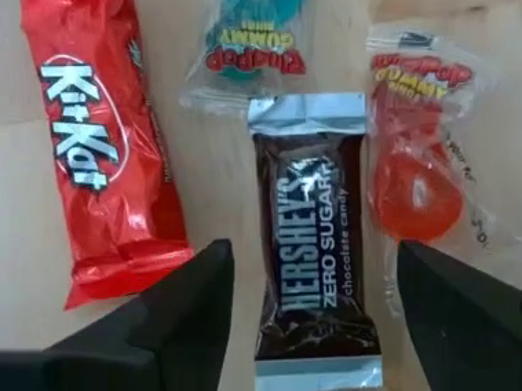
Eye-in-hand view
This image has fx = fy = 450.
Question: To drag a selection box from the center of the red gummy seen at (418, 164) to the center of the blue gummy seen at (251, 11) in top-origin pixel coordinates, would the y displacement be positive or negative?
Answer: negative

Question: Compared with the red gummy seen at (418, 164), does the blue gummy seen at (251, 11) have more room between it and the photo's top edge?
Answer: no

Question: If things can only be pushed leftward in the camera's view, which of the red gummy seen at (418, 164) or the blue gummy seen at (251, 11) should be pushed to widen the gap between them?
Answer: the blue gummy

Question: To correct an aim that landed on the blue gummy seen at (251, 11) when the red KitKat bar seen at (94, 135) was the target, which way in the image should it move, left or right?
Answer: left

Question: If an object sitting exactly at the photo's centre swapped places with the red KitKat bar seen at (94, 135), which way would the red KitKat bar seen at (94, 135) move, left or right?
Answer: right

